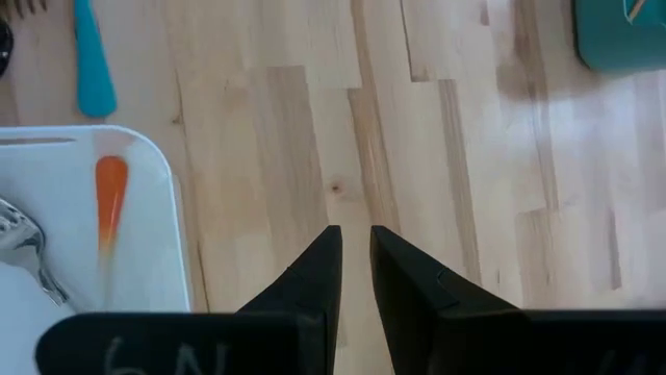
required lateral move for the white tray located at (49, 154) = left
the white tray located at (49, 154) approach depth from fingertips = 3.8 inches
